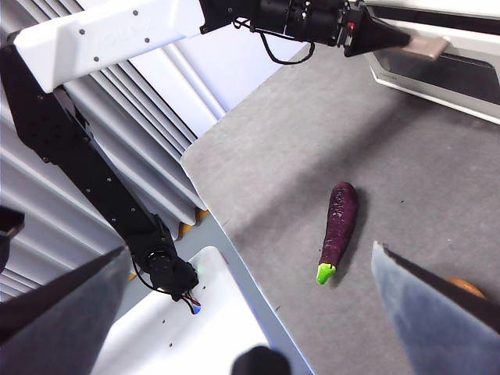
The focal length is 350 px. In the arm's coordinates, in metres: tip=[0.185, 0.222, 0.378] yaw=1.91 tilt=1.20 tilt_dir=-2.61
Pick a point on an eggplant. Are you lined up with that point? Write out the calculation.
Eggplant: pixel (342, 208)
Spot straight below the gripper: below the image
Offset right in the image ≈ -0.003 m
Offset up in the image ≈ 0.276 m
Image right, in the arm's axes = (cos(yaw), sin(yaw)) = (cos(1.91), sin(1.91)) = (-0.333, 0.943)
Image up, in the arm's axes = (-sin(yaw), cos(yaw)) = (-0.943, -0.333)
Move = offset right × image right + offset up × image up = -0.003 × (-0.333, 0.943) + 0.276 × (-0.943, -0.333) = (-0.259, -0.095) m
Goal = tip + move = (0.185, 0.222) + (-0.259, -0.095) = (-0.074, 0.127) m
Distance to move = √((-0.259)² + (-0.095)²) = 0.276 m
Lined up (within 0.02 m)? 0.276 ≥ 0.02, so no
